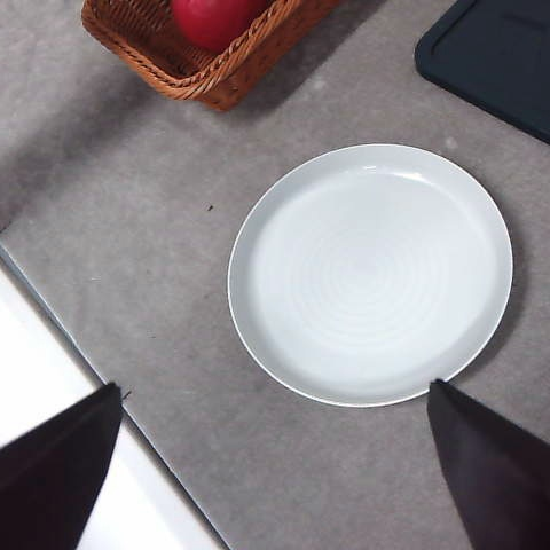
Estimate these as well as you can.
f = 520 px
Give the end-effector-frame move to the tomato at pixel (211, 18), all three parts. In inches, please. Digits only. Use signs: + is right and down and forward. -2.0, -4.4, 14.2
how much to nudge the hand left or right for the white plate at pixel (371, 273)
In inches, please. Digits only. Use signs: + is right. 2.6
If the end effector travels 4in straight along where it's pointed, does it stop short of the white plate at pixel (371, 273)? Write 1 for yes and 0 for no. 1
